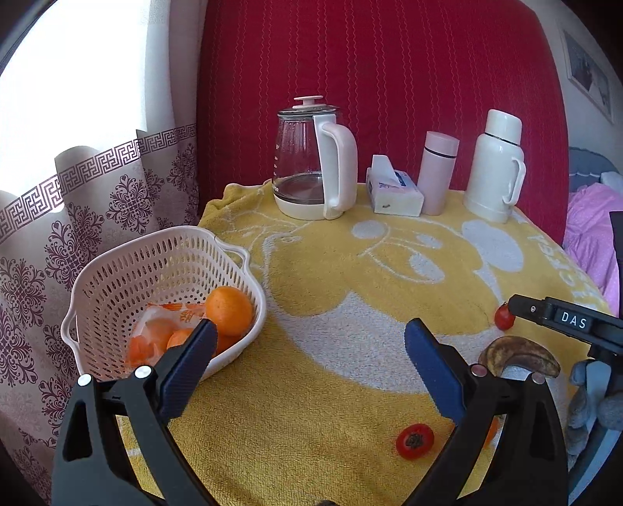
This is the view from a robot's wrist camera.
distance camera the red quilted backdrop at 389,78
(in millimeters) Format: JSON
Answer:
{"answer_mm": 629}
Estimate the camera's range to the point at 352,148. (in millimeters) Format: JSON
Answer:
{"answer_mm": 294}
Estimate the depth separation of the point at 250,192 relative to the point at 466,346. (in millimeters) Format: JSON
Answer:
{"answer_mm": 251}
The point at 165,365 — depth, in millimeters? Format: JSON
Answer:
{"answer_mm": 69}
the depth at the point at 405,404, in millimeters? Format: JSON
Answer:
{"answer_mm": 157}
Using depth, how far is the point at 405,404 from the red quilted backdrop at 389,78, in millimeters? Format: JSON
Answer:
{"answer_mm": 897}
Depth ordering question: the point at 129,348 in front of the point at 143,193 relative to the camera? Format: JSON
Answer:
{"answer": true}
